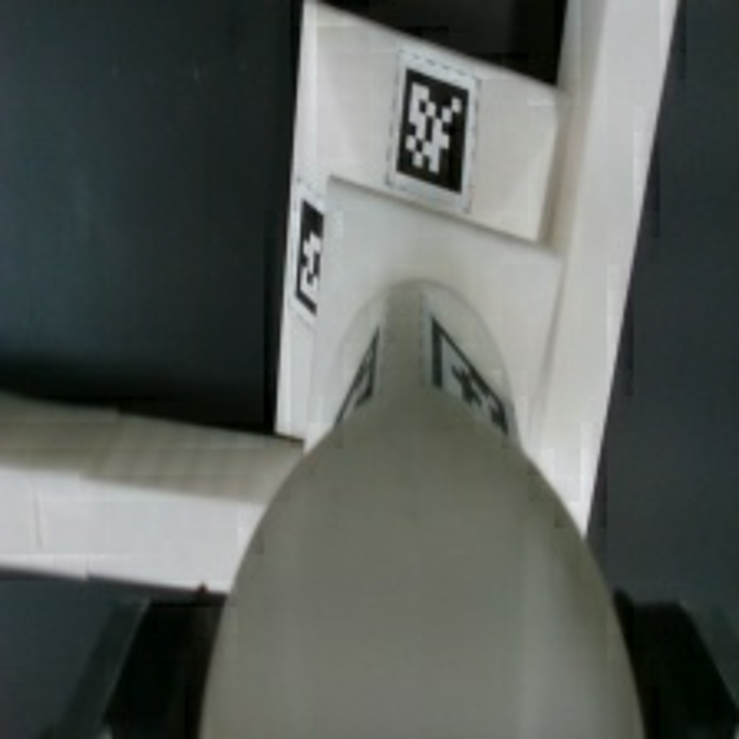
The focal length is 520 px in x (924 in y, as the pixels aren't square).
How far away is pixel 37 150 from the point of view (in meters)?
0.178

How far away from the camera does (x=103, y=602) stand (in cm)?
21.4

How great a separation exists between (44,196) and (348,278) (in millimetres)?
120

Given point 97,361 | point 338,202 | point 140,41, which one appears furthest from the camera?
point 97,361

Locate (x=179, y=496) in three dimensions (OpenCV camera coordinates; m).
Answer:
(-0.065, 0.025, 0.174)

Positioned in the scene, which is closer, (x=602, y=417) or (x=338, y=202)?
(x=338, y=202)

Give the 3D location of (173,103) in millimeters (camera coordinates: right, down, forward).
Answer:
(-68, -49, 177)

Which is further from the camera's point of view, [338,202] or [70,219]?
[70,219]

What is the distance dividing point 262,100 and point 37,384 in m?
0.104

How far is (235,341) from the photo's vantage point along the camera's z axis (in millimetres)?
194

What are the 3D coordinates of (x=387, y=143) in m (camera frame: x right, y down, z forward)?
(0.004, -0.040, 0.166)

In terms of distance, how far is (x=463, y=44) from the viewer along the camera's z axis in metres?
0.176

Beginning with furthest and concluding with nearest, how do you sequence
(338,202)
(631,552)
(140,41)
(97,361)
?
(631,552) → (97,361) → (140,41) → (338,202)

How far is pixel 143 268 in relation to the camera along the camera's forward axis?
18.8cm

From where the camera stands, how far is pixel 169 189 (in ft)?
0.598

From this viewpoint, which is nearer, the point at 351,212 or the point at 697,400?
the point at 351,212

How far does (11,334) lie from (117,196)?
0.051 m

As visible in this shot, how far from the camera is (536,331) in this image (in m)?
0.132

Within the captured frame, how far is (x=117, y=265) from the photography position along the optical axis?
18.7 centimetres

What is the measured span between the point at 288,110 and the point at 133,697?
0.416 feet

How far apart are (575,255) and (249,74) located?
111mm

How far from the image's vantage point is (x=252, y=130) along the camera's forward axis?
0.589 ft
